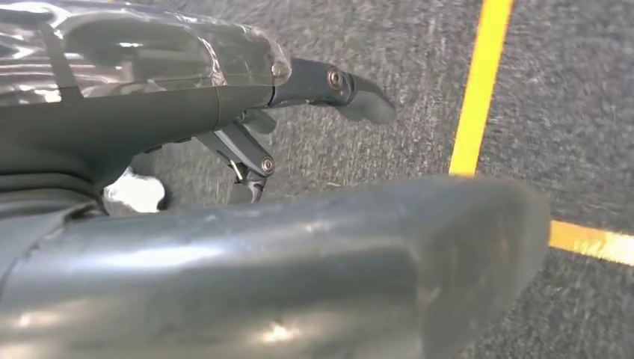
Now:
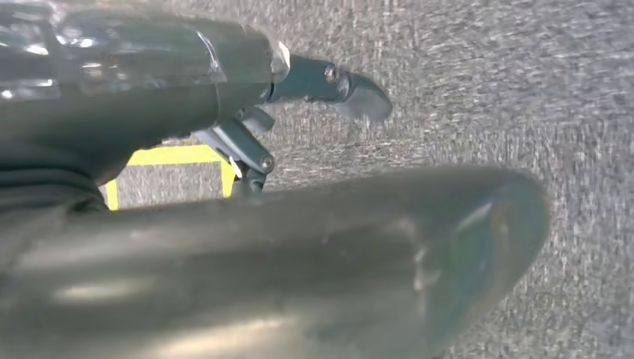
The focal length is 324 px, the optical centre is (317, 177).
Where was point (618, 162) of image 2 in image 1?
out of view
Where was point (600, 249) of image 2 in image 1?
out of view
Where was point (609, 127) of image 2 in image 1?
out of view
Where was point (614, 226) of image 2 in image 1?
out of view
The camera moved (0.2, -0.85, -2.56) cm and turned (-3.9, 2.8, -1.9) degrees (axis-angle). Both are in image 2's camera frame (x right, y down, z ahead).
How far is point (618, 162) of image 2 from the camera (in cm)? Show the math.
Match in image 1: out of view, so can't triangulate
Depth ≈ 45.5 cm
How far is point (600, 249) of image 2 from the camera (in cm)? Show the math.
Match in image 1: out of view, so can't triangulate
Depth ≈ 46.7 cm
